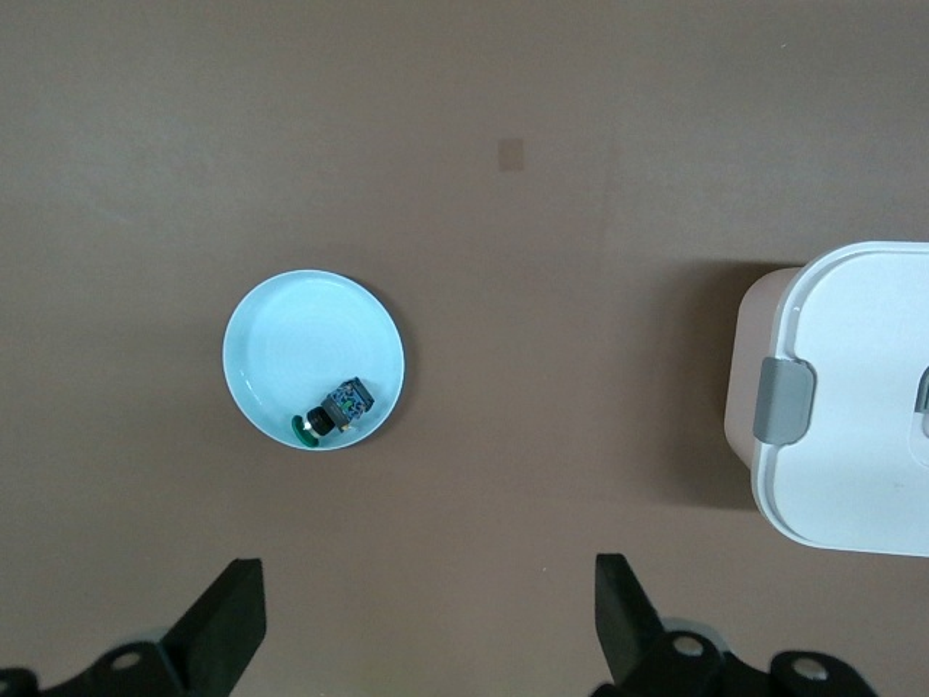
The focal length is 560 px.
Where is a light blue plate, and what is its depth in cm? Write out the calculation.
Pixel: (298, 341)
Edge pixels: (222, 360), (404, 360)
Apparent size = 404 − 222 = 182 px
Real size ≈ 18.5 cm
Distance from the camera = focal length × real size ÷ apparent size = 560 × 18.5 ÷ 182 = 56.9 cm
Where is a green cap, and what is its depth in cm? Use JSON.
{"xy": [305, 431], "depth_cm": 56.5}
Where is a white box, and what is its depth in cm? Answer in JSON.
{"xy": [857, 363], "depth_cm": 40.1}
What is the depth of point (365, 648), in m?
0.639
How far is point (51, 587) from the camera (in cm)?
64.6
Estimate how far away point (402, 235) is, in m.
0.554
